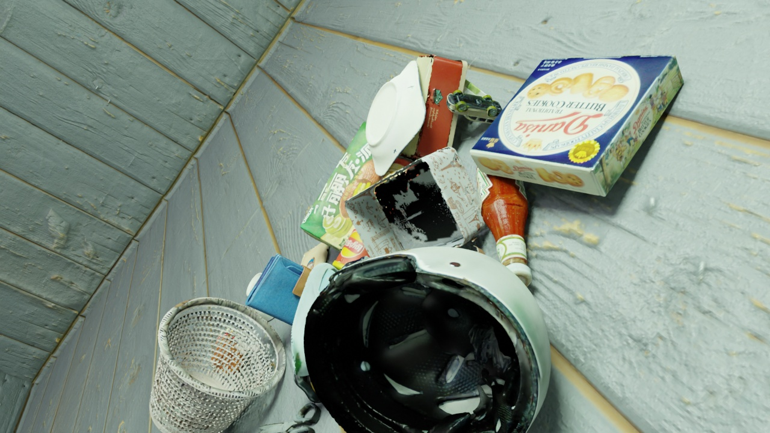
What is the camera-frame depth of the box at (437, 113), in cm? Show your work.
Opposite edges: (432, 55), (416, 158)
Physical size parallel to the image plane: about 17.4 cm
Size in pixels = sqrt((432 - 416)^2 + (158 - 55)^2) = 104 px
Focal length: about 550 px
Distance = focal length * physical size / size in pixels = 550 * 17.4 / 104 = 92.0 cm
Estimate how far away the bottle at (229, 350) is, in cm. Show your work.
Opposite edges: (226, 331), (226, 373)
Physical size parallel to the image plane: about 8.9 cm
Size in pixels = 373 - 331 = 42 px
Distance = focal length * physical size / size in pixels = 550 * 8.9 / 42 = 116.5 cm
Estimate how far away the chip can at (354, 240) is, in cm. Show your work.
Opposite edges: (408, 158), (340, 268)
Physical size parallel to the image plane: about 21.6 cm
Size in pixels = sqrt((408 - 340)^2 + (268 - 158)^2) = 129 px
Distance = focal length * physical size / size in pixels = 550 * 21.6 / 129 = 92.1 cm
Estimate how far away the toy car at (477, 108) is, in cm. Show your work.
Opposite edges: (446, 102), (501, 111)
Physical size parallel to the image plane: about 8.8 cm
Size in pixels = sqrt((501 - 446)^2 + (111 - 102)^2) = 56 px
Distance = focal length * physical size / size in pixels = 550 * 8.8 / 56 = 86.4 cm
